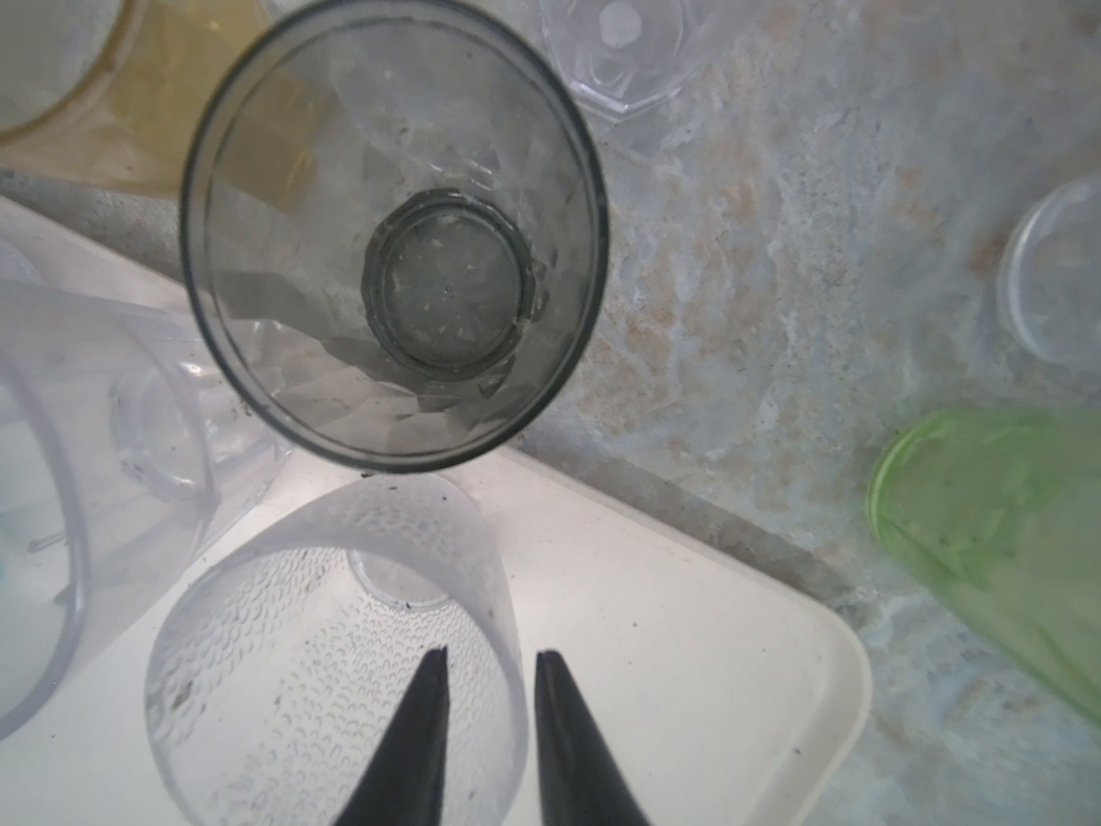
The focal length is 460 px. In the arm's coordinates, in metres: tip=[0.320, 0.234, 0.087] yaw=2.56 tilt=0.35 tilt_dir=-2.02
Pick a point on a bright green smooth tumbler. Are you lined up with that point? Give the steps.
Bright green smooth tumbler: pixel (1029, 509)
Spot straight below the gripper: (497, 539)
Offset right in the picture ≈ 0.121 m
Offset up in the picture ≈ 0.029 m
Picture right, in the arm's axes = (cos(yaw), sin(yaw)) = (cos(2.56), sin(2.56)) = (-0.836, 0.549)
Picture up, in the arm's axes = (-sin(yaw), cos(yaw)) = (-0.549, -0.836)
Move = offset right · picture right + offset up · picture up = 0.121 · (-0.836, 0.549) + 0.029 · (-0.549, -0.836) = (-0.117, 0.042) m
New position = tip + move = (0.320, 0.234) + (-0.117, 0.042) = (0.203, 0.276) m
Length of the move = √((-0.117)² + 0.042²) = 0.124 m
Lined up (within 0.02 m)? 0.124 ≥ 0.02, so no
